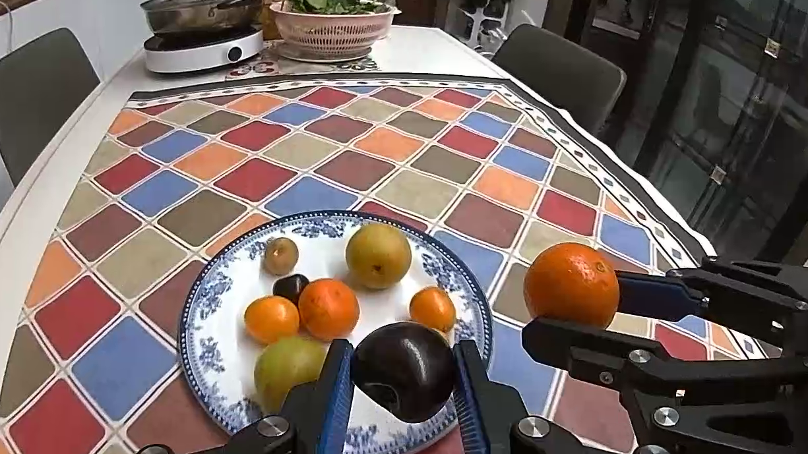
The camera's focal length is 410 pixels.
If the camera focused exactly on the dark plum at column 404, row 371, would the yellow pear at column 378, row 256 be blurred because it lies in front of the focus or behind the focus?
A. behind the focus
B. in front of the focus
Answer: A. behind the focus
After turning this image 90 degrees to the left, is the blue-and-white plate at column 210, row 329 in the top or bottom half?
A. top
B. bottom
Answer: B. bottom
